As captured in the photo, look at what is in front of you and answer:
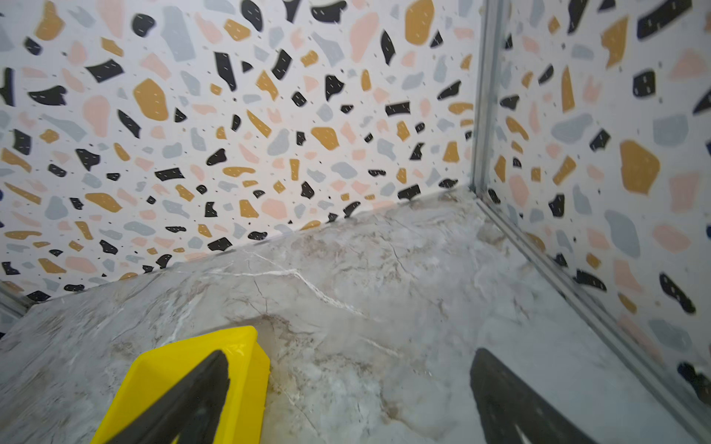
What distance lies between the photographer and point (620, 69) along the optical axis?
0.292 m

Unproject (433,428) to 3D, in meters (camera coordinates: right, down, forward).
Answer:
(0.092, 0.218, 0.278)

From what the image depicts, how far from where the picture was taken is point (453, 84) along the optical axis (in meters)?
0.502

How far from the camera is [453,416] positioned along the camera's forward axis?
0.282 m

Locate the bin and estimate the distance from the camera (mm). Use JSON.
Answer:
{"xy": [246, 346], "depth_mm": 322}

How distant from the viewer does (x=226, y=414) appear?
12.95 inches

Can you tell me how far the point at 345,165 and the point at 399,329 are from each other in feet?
1.119

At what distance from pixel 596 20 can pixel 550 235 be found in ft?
0.969

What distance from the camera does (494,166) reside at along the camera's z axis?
55.8 centimetres

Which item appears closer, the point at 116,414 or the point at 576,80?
the point at 116,414

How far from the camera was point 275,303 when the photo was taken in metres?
0.459

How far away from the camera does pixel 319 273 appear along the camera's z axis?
491mm

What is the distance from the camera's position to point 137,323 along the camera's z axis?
1.648ft

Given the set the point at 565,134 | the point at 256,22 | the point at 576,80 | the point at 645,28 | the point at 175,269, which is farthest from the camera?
the point at 175,269

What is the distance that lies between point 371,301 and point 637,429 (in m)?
0.305

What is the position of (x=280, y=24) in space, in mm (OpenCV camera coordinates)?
(-118, -309, 423)

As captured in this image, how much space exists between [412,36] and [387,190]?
0.956 feet

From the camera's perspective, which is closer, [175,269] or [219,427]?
[219,427]
